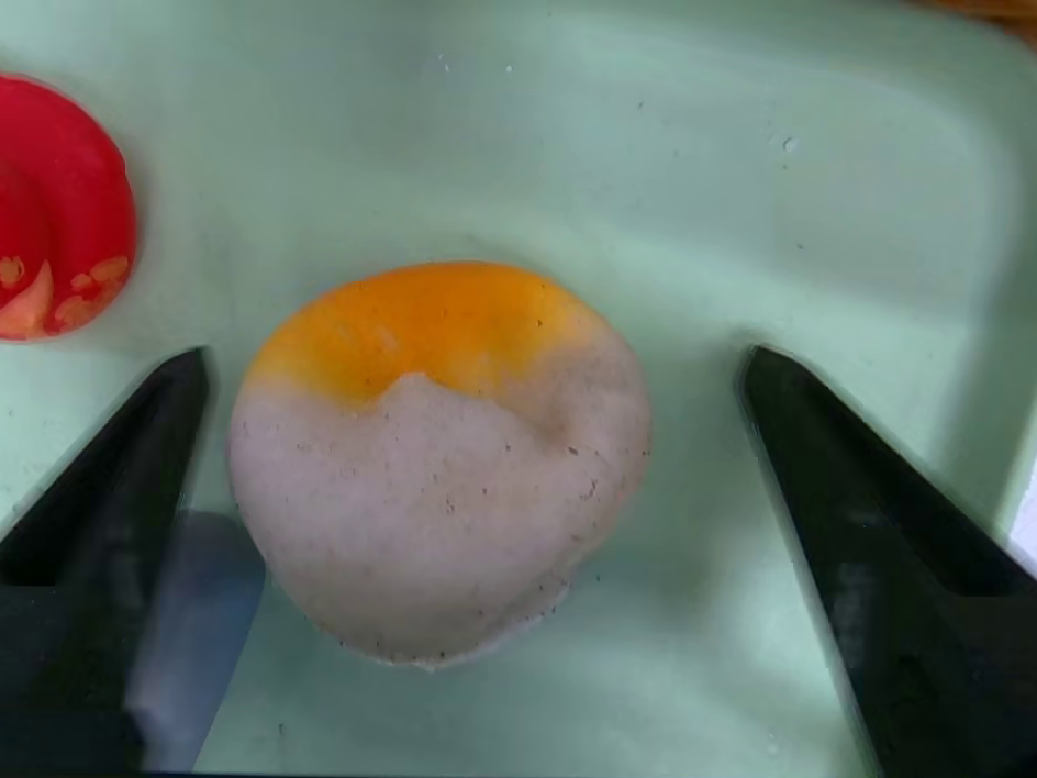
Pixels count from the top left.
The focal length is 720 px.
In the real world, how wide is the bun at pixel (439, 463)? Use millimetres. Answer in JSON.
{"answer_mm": 58}

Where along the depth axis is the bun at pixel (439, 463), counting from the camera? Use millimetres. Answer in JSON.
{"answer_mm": 96}

